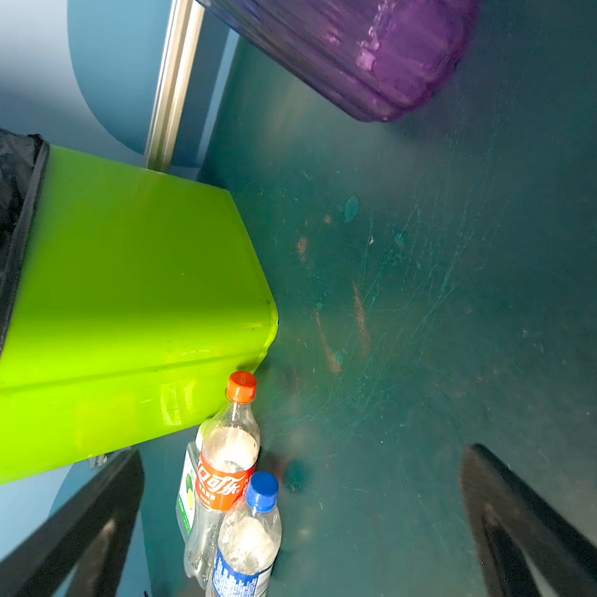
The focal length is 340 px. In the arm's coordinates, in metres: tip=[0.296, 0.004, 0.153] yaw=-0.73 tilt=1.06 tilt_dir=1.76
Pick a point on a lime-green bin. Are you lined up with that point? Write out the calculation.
Lime-green bin: pixel (131, 289)
Going straight down, the gripper lands at: (507, 390)
Error right in the image ≈ -0.225 m
Error up in the image ≈ 0.056 m
Image right, in the arm's axes = (cos(yaw), sin(yaw)) = (cos(-0.73), sin(-0.73)) = (0.745, -0.667)
Image up, in the arm's axes = (-sin(yaw), cos(yaw)) = (0.667, 0.745)
Move = error right · image right + error up · image up = -0.225 · (0.745, -0.667) + 0.056 · (0.667, 0.745) = (-0.130, 0.192) m
Target = tip + move = (0.296, 0.004) + (-0.130, 0.192) = (0.166, 0.196) m
Length of the move = √((-0.130)² + 0.192²) = 0.232 m
Lined up (within 0.02 m)? 0.232 ≥ 0.02, so no
